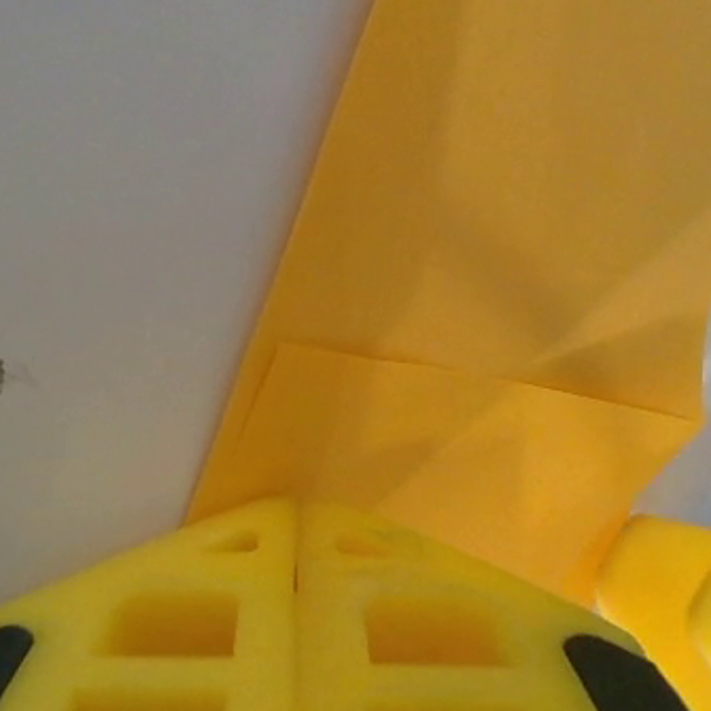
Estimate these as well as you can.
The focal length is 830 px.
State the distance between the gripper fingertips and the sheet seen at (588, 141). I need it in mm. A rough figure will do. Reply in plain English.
Straight-line range from the fingertips to the sheet seen at (588, 141): 63 mm.
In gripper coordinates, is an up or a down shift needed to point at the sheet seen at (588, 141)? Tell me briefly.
It's up in the gripper's frame.
